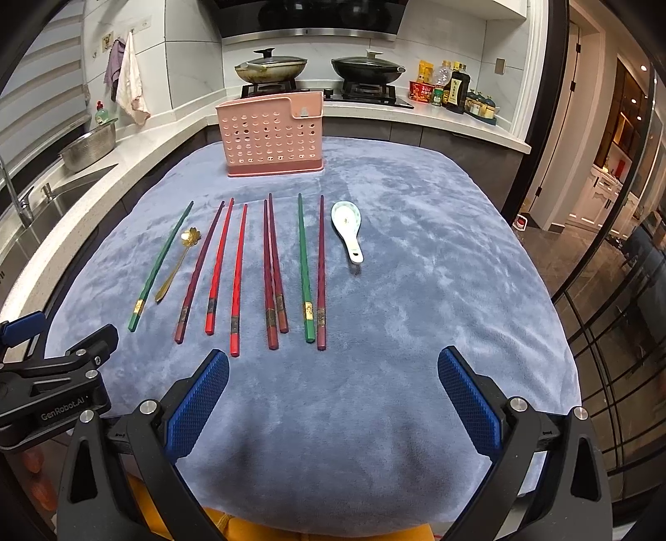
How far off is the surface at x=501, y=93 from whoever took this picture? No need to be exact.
33 inches

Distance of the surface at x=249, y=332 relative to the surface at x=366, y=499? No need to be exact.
7 inches

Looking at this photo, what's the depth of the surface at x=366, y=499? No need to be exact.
5 inches

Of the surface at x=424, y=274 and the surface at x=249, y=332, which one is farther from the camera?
the surface at x=424, y=274

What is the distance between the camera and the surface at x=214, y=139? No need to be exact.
31 inches

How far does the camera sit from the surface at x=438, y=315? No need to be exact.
9 inches

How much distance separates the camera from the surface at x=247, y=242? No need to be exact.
12 inches

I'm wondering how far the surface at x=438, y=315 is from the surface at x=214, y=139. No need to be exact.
38 inches

